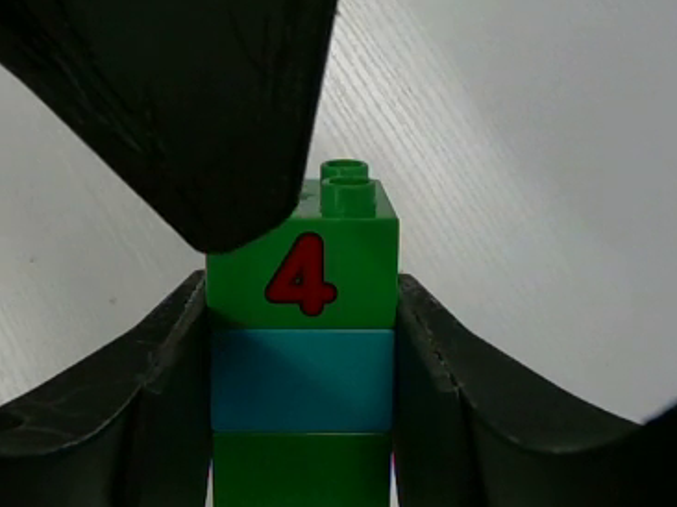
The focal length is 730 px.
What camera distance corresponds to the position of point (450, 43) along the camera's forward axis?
326 mm

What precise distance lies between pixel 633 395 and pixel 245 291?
236mm

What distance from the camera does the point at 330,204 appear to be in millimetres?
122

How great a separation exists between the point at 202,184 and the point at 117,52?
0.055ft

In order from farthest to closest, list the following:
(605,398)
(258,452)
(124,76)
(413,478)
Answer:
(605,398) > (258,452) > (413,478) > (124,76)

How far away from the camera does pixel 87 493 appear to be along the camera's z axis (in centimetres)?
6.2

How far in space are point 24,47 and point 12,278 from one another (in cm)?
26.7

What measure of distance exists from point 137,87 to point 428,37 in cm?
27.7

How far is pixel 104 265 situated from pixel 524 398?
0.252 meters

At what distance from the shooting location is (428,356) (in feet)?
0.329

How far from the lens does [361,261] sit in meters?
0.121

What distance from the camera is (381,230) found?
0.120m

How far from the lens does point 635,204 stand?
32.0 centimetres

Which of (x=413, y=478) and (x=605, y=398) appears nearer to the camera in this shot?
(x=413, y=478)

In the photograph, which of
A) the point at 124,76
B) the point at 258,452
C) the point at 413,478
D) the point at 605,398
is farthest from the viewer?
the point at 605,398

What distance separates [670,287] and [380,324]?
0.763 feet

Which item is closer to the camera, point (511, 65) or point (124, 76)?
point (124, 76)

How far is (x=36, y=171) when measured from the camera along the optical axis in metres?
0.310

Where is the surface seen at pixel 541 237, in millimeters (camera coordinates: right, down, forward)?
(86, -7, 316)

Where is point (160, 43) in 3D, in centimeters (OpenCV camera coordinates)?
(-1.7, -1.9, 6.5)

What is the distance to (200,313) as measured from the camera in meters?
0.119

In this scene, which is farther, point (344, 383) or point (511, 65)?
point (511, 65)

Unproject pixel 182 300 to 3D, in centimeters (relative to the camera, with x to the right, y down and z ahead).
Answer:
(-2.7, 0.8, 12.5)
